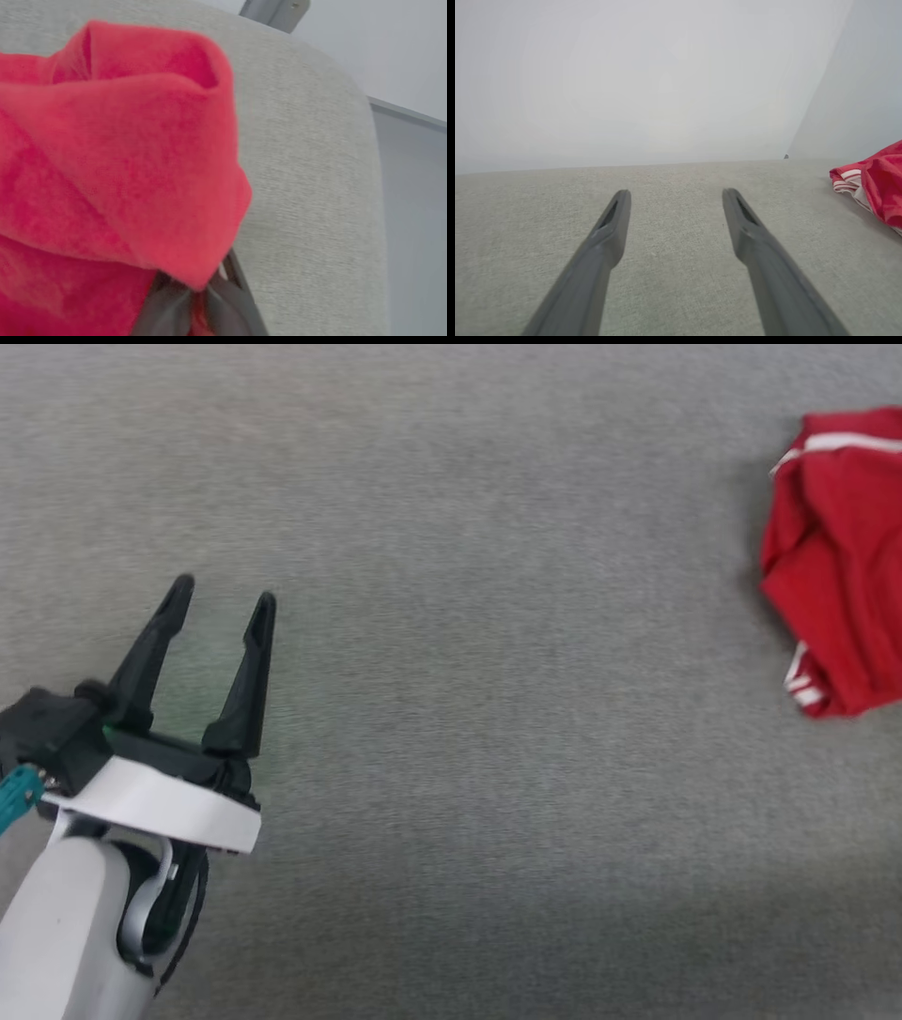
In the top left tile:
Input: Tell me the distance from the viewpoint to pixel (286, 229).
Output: 261 millimeters
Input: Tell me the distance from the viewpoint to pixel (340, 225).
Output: 279 millimeters
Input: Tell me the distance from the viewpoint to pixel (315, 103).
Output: 296 millimeters
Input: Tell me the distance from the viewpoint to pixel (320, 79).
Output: 304 millimeters
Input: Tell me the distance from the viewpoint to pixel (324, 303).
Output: 251 millimeters
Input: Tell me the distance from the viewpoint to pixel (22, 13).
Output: 244 millimeters
